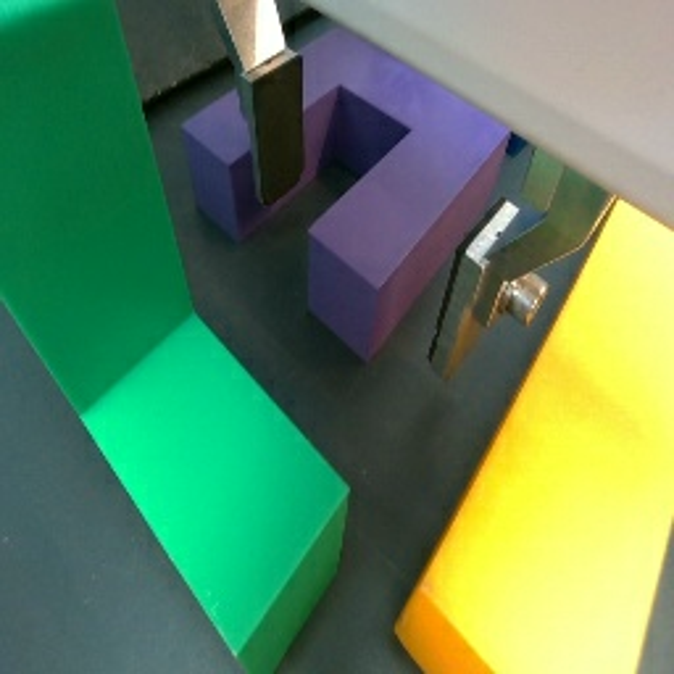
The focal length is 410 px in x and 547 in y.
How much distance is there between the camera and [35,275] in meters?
0.067

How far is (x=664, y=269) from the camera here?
0.417 feet

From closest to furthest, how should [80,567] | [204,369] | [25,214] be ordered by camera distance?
[25,214] → [204,369] → [80,567]

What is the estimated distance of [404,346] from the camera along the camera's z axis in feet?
0.511

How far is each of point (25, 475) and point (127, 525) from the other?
3.6cm

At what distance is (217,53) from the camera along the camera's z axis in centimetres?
23.4

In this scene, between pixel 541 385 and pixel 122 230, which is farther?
pixel 541 385

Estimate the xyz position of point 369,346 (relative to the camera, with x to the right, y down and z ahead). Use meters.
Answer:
(0.014, 0.002, 0.145)

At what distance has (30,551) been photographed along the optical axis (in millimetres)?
116

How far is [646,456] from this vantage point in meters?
0.097

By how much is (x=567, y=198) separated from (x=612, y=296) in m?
0.041

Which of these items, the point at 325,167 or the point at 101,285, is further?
the point at 325,167

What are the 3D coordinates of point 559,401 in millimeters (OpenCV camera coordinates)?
(58, 12, 103)

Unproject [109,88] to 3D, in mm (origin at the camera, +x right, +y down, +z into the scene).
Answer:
(-34, -29, 63)

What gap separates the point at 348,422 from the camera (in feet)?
0.459

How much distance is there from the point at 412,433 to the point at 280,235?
0.087m

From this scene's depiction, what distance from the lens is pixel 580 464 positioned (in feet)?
0.312

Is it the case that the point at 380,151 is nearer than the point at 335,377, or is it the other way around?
the point at 335,377

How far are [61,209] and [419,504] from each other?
0.109 metres

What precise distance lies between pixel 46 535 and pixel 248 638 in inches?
3.31

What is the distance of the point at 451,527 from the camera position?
8.7cm

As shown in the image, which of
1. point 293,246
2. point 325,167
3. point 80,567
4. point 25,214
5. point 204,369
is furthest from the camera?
point 325,167

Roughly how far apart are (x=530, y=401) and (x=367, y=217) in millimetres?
70
